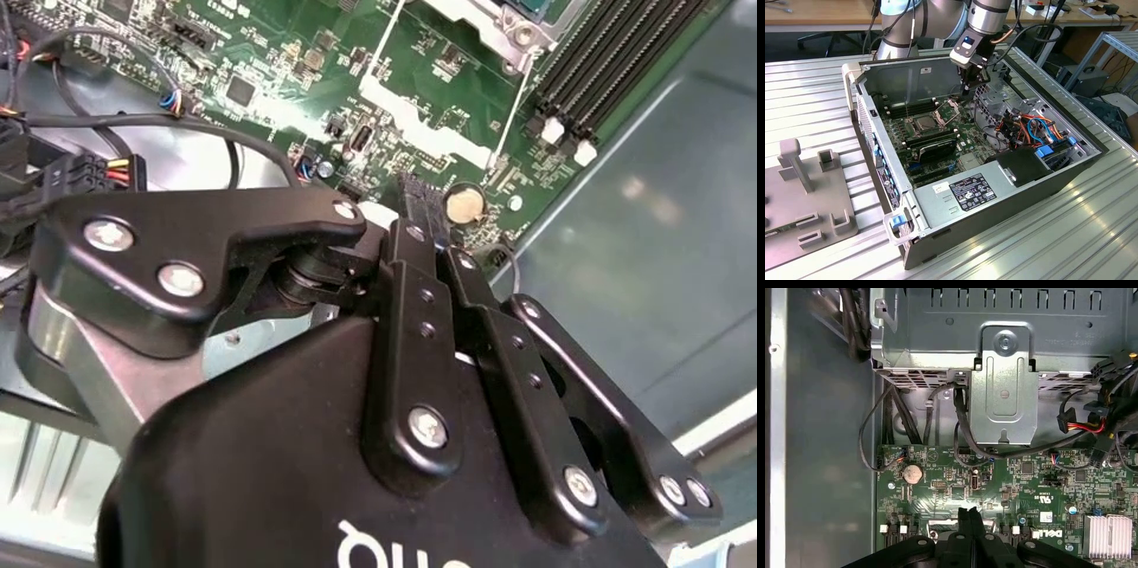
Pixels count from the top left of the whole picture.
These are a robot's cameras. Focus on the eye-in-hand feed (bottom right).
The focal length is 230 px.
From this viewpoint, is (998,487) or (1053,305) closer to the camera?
(1053,305)

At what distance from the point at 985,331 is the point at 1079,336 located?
6.9 centimetres

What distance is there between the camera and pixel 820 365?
14.8 cm

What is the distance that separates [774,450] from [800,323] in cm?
7.3

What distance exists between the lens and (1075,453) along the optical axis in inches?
9.86

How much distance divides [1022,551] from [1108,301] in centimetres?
18.0

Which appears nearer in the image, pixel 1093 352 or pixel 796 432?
pixel 796 432

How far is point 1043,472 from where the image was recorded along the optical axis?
0.251 meters

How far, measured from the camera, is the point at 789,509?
107mm

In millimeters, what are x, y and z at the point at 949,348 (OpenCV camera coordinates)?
(-1, -61, 167)

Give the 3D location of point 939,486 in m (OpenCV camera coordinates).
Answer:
(-0.012, 0.059, 0.253)

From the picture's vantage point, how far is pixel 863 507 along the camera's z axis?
0.224m

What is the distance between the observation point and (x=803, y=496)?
0.132 meters

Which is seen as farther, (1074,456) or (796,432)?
(1074,456)

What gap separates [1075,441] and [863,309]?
249mm

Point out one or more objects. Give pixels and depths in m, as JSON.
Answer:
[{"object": "steel drive bracket", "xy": [1004, 387], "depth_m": 0.166}, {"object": "bare grey panel", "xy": [823, 464], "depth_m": 0.155}]

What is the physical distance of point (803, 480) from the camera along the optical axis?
0.133 metres

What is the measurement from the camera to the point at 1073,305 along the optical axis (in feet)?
0.540
